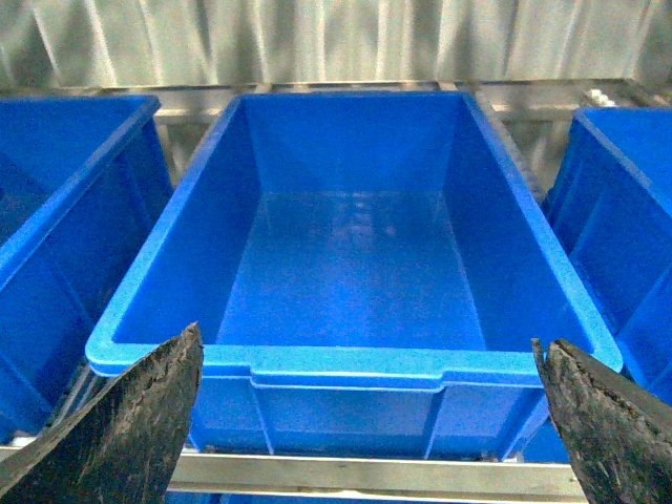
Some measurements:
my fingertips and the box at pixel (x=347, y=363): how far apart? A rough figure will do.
0.17 metres in a straight line.
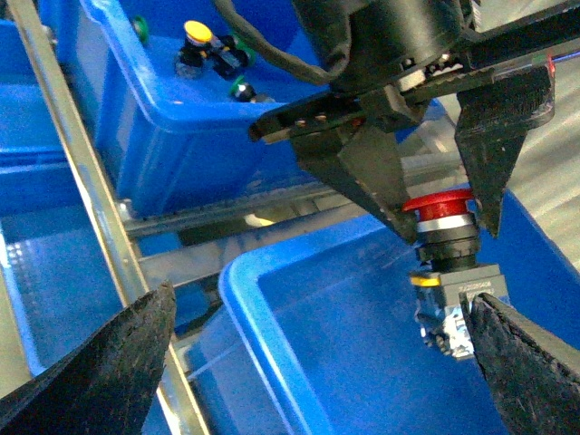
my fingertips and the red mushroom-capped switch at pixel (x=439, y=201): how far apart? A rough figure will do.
0.11 metres in a straight line.
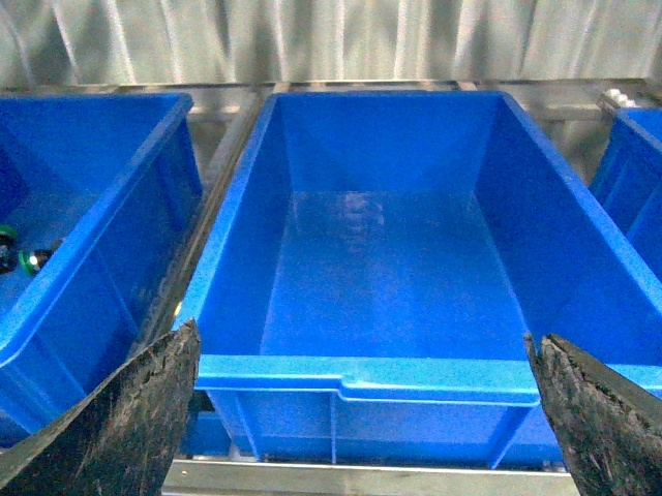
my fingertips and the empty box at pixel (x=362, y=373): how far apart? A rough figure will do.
0.16 metres in a straight line.
